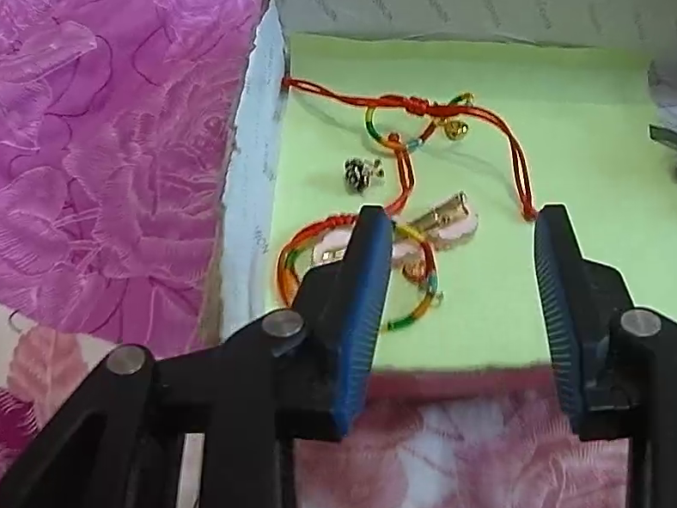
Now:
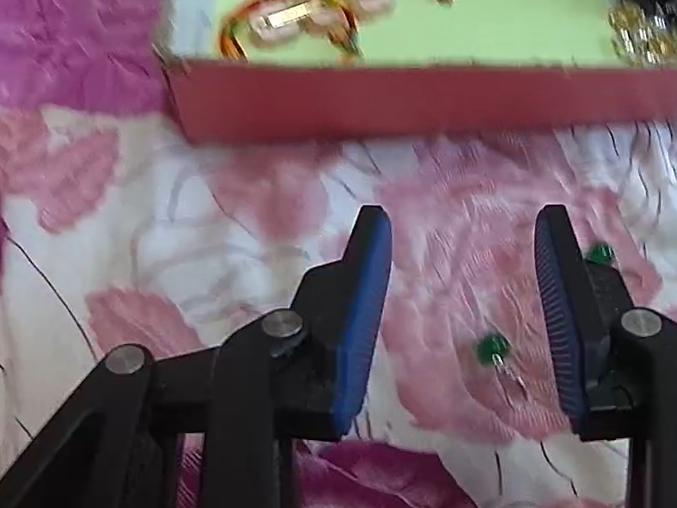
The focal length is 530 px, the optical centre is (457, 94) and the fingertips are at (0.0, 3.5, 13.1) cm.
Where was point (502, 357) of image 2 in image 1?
out of view
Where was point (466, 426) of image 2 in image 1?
out of view
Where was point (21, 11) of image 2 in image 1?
[50, 195]
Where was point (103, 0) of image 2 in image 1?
[141, 198]
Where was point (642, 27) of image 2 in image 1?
out of view
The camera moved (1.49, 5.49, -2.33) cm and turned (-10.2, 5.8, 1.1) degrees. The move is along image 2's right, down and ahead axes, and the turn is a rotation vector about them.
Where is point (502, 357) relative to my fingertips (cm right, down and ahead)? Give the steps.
Match in image 1: out of view, so can't triangulate
Depth by eye: about 14.8 cm
Right of the camera: about 1.4 cm
Down from the camera: about 8.1 cm
From the fingertips = (right, down, depth) - fingertips = (1.4, 8.1, 14.8) - (0.0, 3.5, 13.1) = (1.4, 4.6, 1.7) cm
If I closed now, would that point be between the fingertips? no
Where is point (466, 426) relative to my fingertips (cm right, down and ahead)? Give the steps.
Match in image 1: out of view, so can't triangulate
Depth by eye: about 13.2 cm
Right of the camera: about 0.3 cm
Down from the camera: about 9.7 cm
From the fingertips = (right, down, depth) - fingertips = (0.3, 9.7, 13.2) - (0.0, 3.5, 13.1) = (0.3, 6.2, 0.1) cm
If I closed now, would that point be between the fingertips? no
